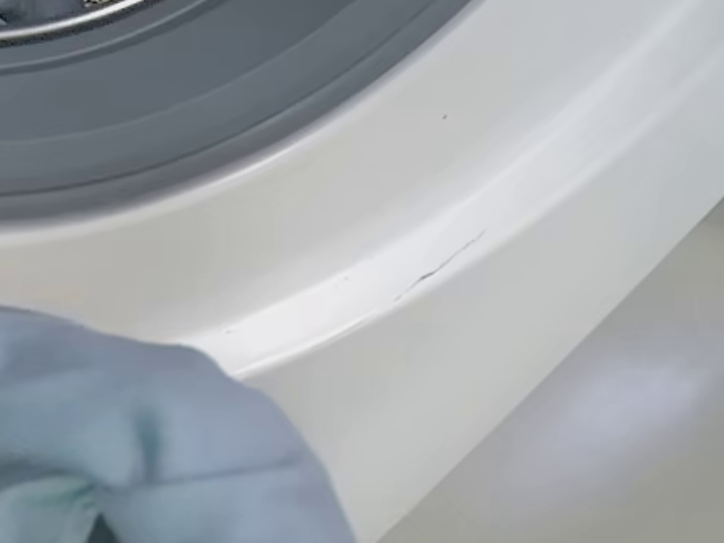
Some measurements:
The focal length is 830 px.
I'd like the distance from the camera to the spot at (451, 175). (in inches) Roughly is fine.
Roughly 11 inches
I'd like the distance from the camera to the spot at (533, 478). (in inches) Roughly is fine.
Roughly 29 inches
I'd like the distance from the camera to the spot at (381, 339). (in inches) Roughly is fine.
Roughly 13 inches
